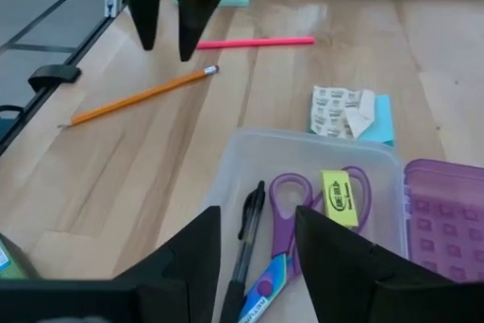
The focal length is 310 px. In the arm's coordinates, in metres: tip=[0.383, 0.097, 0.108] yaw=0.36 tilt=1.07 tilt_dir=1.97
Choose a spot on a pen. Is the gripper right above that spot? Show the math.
Pen: at (255, 200)
Going straight down, the gripper lands at: (257, 304)
Offset right in the image ≈ 0.002 m
Offset up in the image ≈ 0.077 m
Image right, in the arm's axes = (cos(yaw), sin(yaw)) = (cos(0.36), sin(0.36)) = (0.936, 0.352)
Image up, in the arm's axes = (-sin(yaw), cos(yaw)) = (-0.352, 0.936)
Move = offset right * image right + offset up * image up = 0.002 * (0.936, 0.352) + 0.077 * (-0.352, 0.936) = (-0.025, 0.073) m
Target = tip + move = (0.383, 0.097) + (-0.025, 0.073) = (0.358, 0.170) m
Length of the move = sqrt((-0.025)^2 + 0.073^2) = 0.077 m
Lined up (within 0.02 m)? 0.077 >= 0.02, so no
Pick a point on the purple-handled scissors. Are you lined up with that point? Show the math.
Purple-handled scissors: at (284, 270)
Going straight down, the gripper lands at: (257, 304)
Offset right in the image ≈ 0.019 m
Offset up in the image ≈ 0.021 m
Image right, in the arm's axes = (cos(yaw), sin(yaw)) = (cos(0.36), sin(0.36)) = (0.936, 0.352)
Image up, in the arm's axes = (-sin(yaw), cos(yaw)) = (-0.352, 0.936)
Move = offset right * image right + offset up * image up = 0.019 * (0.936, 0.352) + 0.021 * (-0.352, 0.936) = (0.010, 0.026) m
Target = tip + move = (0.383, 0.097) + (0.010, 0.026) = (0.393, 0.123) m
Length of the move = sqrt(0.010^2 + 0.026^2) = 0.028 m
Lined up (within 0.02 m)? 0.028 >= 0.02, so no
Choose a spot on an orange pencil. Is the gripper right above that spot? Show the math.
Orange pencil: at (78, 119)
Going straight down, the gripper lands at: (257, 304)
Offset right in the image ≈ -0.176 m
Offset up in the image ≈ 0.185 m
Image right, in the arm's axes = (cos(yaw), sin(yaw)) = (cos(0.36), sin(0.36)) = (0.936, 0.352)
Image up, in the arm's axes = (-sin(yaw), cos(yaw)) = (-0.352, 0.936)
Move = offset right * image right + offset up * image up = -0.176 * (0.936, 0.352) + 0.185 * (-0.352, 0.936) = (-0.230, 0.111) m
Target = tip + move = (0.383, 0.097) + (-0.230, 0.111) = (0.153, 0.208) m
Length of the move = sqrt((-0.230)^2 + 0.111^2) = 0.255 m
Lined up (within 0.02 m)? 0.255 >= 0.02, so no
